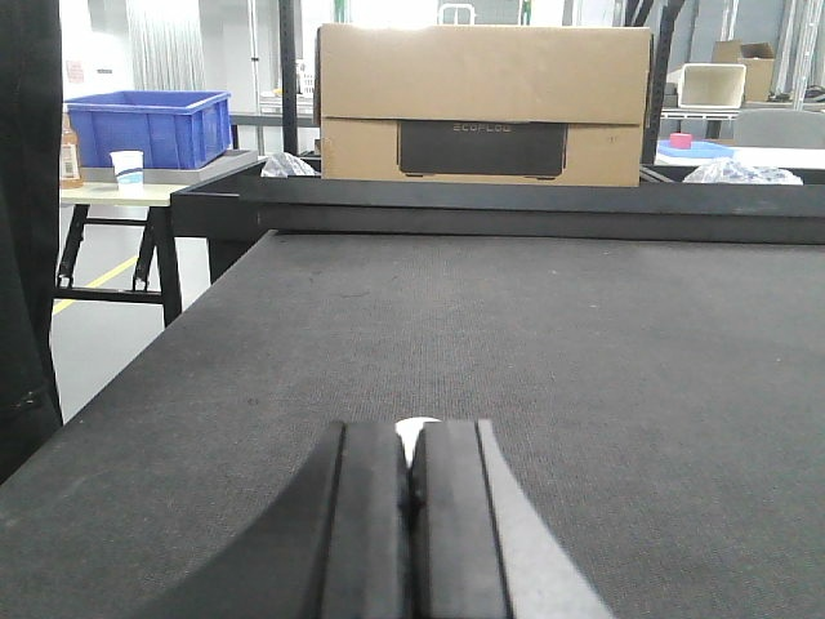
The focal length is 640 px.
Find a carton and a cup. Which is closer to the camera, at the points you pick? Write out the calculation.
Carton: pixel (484, 105), depth ≈ 89.4 cm
Cup: pixel (126, 167), depth ≈ 146.6 cm
Compare the depths: 89.4 < 146.6
Answer: carton
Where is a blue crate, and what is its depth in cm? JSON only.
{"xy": [148, 123], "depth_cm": 152.5}
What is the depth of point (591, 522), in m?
0.341
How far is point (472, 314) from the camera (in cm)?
64.5
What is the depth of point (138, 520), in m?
0.339
